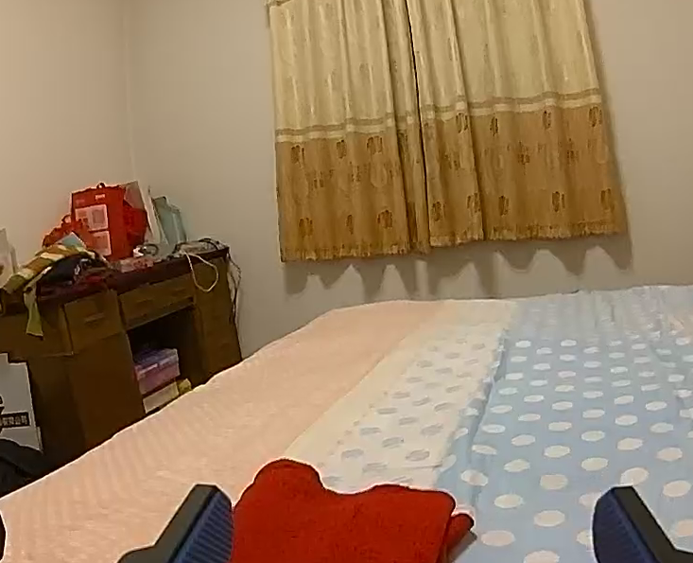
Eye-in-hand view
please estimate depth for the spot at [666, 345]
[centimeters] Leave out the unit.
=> 94.9
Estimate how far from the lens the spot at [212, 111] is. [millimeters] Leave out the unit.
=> 2846
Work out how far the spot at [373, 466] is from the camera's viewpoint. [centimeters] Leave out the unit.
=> 69.1
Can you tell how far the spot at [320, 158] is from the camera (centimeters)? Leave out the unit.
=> 261.5
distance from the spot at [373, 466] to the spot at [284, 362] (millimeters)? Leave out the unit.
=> 579
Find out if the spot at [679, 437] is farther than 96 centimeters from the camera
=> No
